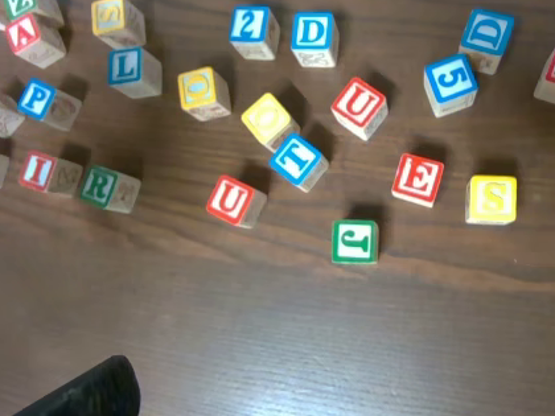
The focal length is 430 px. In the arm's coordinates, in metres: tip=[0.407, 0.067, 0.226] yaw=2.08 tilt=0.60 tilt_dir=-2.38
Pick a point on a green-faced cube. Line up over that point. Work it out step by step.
Green-faced cube: pixel (354, 233)
Spot straight below the gripper: (392, 316)
Gap right in the picture ≈ -0.025 m
Gap up in the picture ≈ 0.058 m
Picture right, in the arm's axes = (cos(yaw), sin(yaw)) = (cos(2.08), sin(2.08)) = (-0.487, 0.873)
Picture up, in the arm's axes = (-sin(yaw), cos(yaw)) = (-0.873, -0.487)
Move = gap right × picture right + gap up × picture up = -0.025 × (-0.487, 0.873) + 0.058 × (-0.873, -0.487) = (-0.038, -0.050) m
Target = tip + move = (0.407, 0.067) + (-0.038, -0.050) = (0.369, 0.017) m
Length of the move = √((-0.038)² + (-0.050)²) = 0.063 m
Lined up to begin with (within 0.02 m)? 0.063 ≥ 0.02, so no
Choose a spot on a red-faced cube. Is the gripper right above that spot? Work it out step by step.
Red-faced cube: pixel (419, 171)
Spot straight below the gripper: (392, 316)
Gap right in the picture ≈ 0.021 m
Gap up in the picture ≈ 0.102 m
Picture right, in the arm's axes = (cos(yaw), sin(yaw)) = (cos(2.08), sin(2.08)) = (-0.487, 0.873)
Picture up, in the arm's axes = (-sin(yaw), cos(yaw)) = (-0.873, -0.487)
Move = gap right × picture right + gap up × picture up = 0.021 × (-0.487, 0.873) + 0.102 × (-0.873, -0.487) = (-0.099, -0.031) m
Target = tip + move = (0.407, 0.067) + (-0.099, -0.031) = (0.308, 0.036) m
Length of the move = √((-0.099)² + (-0.031)²) = 0.104 m
Lined up (within 0.02 m)? 0.104 ≥ 0.02, so no
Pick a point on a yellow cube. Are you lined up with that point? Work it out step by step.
Yellow cube: pixel (493, 190)
Spot straight below the gripper: (392, 316)
Gap right in the picture ≈ 0.070 m
Gap up in the picture ≈ 0.086 m
Picture right, in the arm's axes = (cos(yaw), sin(yaw)) = (cos(2.08), sin(2.08)) = (-0.487, 0.873)
Picture up, in the arm's axes = (-sin(yaw), cos(yaw)) = (-0.873, -0.487)
Move = gap right × picture right + gap up × picture up = 0.070 × (-0.487, 0.873) + 0.086 × (-0.873, -0.487) = (-0.109, 0.019) m
Target = tip + move = (0.407, 0.067) + (-0.109, 0.019) = (0.298, 0.086) m
Length of the move = √((-0.109)² + 0.019²) = 0.111 m
Lined up (within 0.02 m)? 0.111 ≥ 0.02, so no
